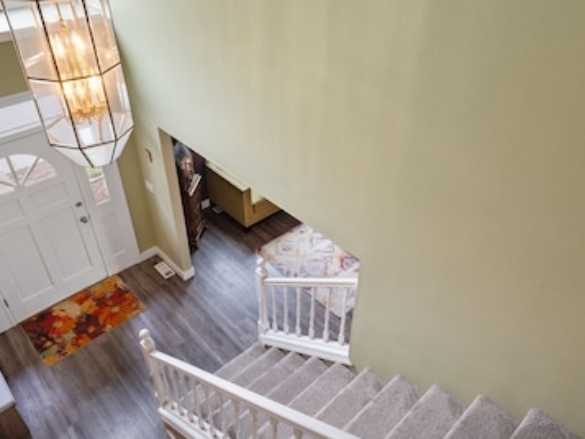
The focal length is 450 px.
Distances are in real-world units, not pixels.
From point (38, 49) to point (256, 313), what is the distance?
10.6ft

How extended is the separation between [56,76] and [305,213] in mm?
1463

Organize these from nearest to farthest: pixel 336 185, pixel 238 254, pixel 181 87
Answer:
pixel 336 185
pixel 181 87
pixel 238 254

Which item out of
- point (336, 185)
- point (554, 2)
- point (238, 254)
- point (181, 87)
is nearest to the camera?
point (554, 2)

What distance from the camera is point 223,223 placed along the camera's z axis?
19.3ft

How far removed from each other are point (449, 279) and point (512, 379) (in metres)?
0.52

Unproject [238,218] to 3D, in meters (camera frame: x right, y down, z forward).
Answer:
(-0.69, -0.02, 5.78)

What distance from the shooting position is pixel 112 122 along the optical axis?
202cm

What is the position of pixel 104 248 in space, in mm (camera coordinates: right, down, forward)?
(-2017, 298, 4831)

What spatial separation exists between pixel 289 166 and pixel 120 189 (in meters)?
2.68

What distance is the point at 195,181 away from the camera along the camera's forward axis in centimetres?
535

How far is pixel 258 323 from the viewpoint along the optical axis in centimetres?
444

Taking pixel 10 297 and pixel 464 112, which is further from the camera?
pixel 10 297

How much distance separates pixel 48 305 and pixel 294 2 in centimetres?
407

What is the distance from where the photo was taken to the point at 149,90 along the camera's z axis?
3.71m

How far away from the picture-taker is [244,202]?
5.57 metres

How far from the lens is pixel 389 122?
6.48 ft

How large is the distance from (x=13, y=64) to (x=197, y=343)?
2.84 meters

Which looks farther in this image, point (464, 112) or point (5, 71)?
point (5, 71)

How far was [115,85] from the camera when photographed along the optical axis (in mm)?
2022

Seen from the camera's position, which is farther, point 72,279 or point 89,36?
point 72,279

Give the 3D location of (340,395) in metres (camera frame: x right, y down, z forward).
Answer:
(0.28, 1.03, 2.71)

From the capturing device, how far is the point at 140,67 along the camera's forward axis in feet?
12.1
